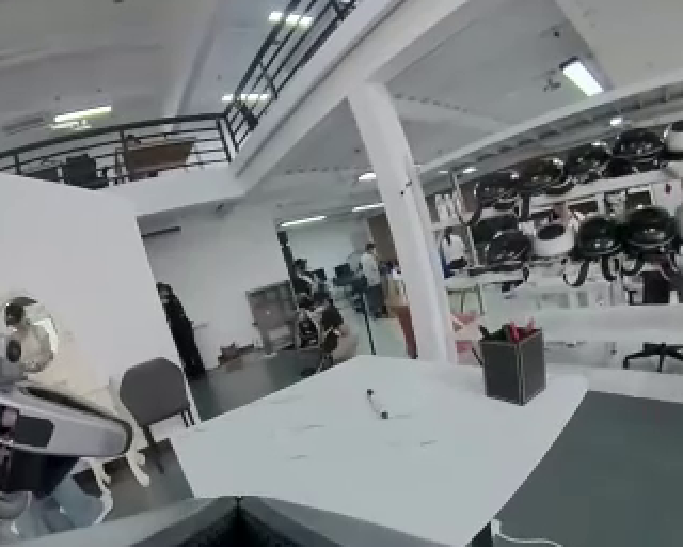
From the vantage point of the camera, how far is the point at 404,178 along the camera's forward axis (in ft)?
8.557

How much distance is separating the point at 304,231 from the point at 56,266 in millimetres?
4600

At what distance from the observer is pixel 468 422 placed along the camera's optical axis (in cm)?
55.4

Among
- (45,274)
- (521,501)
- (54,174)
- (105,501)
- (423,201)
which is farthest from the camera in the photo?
(54,174)

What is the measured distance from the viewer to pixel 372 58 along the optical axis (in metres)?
2.396

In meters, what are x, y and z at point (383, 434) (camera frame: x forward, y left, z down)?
(0.566, -0.090, 0.292)

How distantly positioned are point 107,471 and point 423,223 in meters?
3.134

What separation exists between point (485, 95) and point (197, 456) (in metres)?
4.825

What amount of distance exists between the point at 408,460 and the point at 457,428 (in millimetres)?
122

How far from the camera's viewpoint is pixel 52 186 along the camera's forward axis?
6.023ft

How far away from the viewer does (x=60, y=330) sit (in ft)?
5.600

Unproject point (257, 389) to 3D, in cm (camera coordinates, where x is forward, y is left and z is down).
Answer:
(336.8, 90.9, 129.8)

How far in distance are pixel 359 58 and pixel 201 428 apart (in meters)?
2.780

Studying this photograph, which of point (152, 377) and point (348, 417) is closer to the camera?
point (348, 417)

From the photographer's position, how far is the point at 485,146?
2149mm

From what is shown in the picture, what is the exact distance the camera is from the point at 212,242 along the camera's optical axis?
194.00 inches

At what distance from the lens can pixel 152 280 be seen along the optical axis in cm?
225.9

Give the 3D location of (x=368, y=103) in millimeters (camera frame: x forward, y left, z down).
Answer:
(2572, -254, -1332)

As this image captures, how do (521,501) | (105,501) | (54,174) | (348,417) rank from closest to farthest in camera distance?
(348,417) → (521,501) → (105,501) → (54,174)

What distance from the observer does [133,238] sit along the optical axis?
221.9cm

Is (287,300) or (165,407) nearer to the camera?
(165,407)

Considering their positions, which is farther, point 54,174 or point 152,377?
point 54,174

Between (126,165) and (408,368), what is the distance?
4.442 metres
